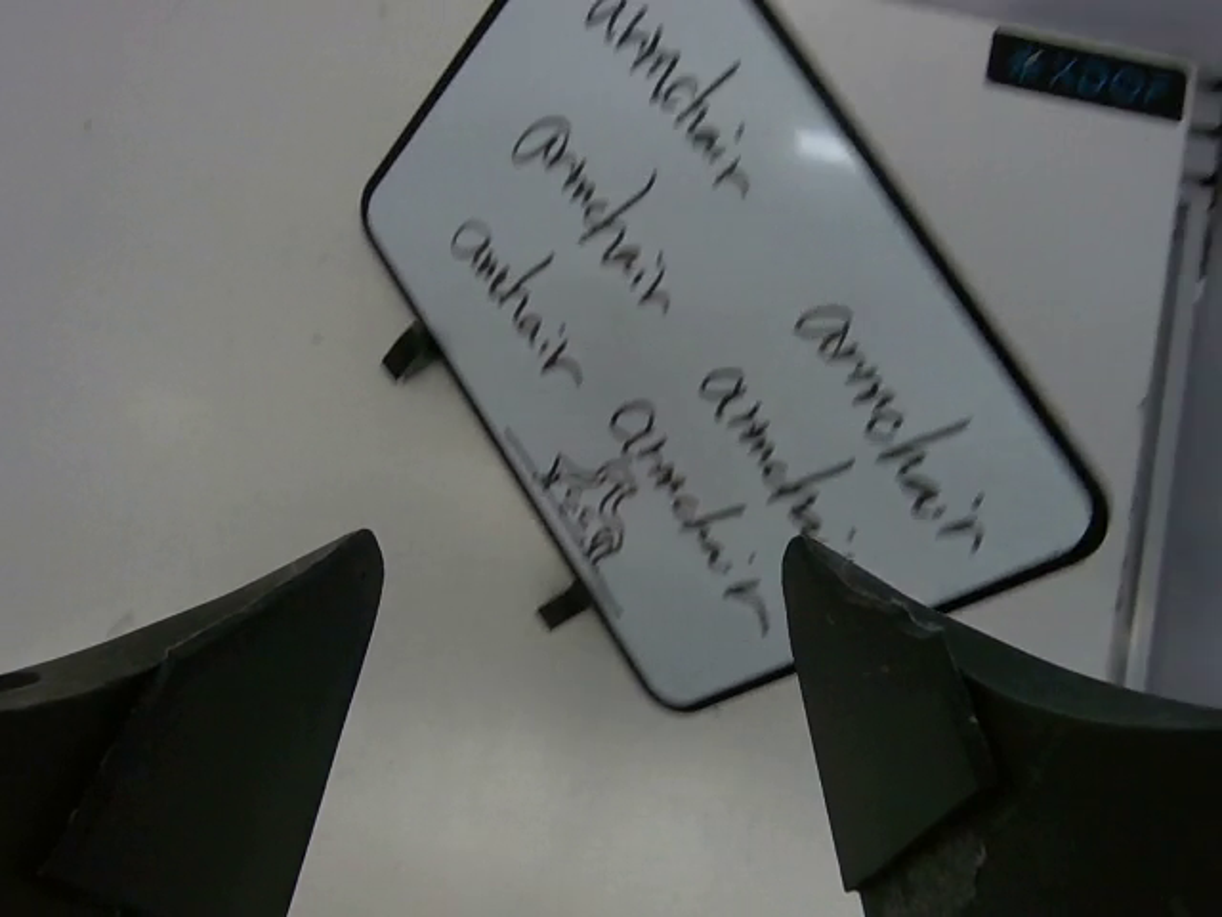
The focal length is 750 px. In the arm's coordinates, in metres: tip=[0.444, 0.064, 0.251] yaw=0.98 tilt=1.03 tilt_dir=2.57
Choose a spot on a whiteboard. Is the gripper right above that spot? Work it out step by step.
Whiteboard: pixel (711, 339)
Where the gripper would land: (608, 567)
Offset right in the picture ~ 0.041 m
Offset up in the picture ~ 0.086 m
Picture right, in the arm's axes = (cos(yaw), sin(yaw)) = (cos(0.98), sin(0.98)) = (0.557, 0.830)
Picture up, in the arm's axes = (-sin(yaw), cos(yaw)) = (-0.830, 0.557)
Move = offset right * picture right + offset up * picture up = 0.041 * (0.557, 0.830) + 0.086 * (-0.830, 0.557) = (-0.049, 0.082) m
Target = tip + move = (0.444, 0.064) + (-0.049, 0.082) = (0.395, 0.146) m
Length of the move = sqrt((-0.049)**2 + 0.082**2) = 0.096 m
Lined up (within 0.02 m)? 0.096 >= 0.02, so no
